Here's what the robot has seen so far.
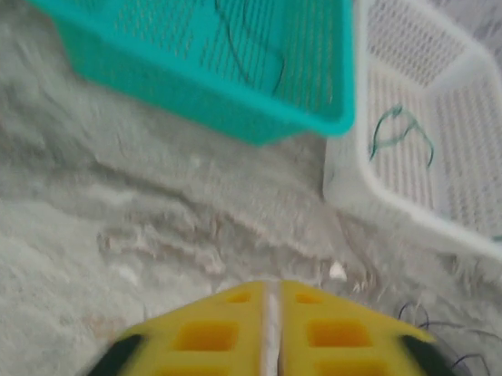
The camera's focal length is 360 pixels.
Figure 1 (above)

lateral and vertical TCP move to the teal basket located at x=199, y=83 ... Left 49 mm; up 18 mm
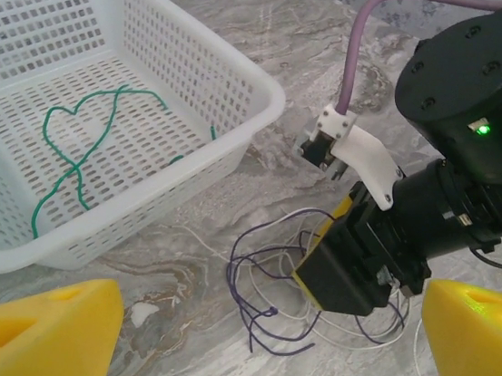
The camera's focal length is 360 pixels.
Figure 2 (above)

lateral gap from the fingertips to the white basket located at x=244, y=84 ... Left 26 mm
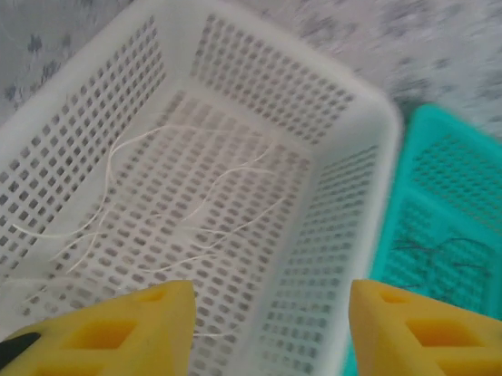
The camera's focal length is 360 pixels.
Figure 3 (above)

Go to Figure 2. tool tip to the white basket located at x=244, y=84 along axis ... 274 mm
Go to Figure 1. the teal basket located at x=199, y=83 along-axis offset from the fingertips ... 172 mm
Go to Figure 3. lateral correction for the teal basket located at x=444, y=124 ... Right
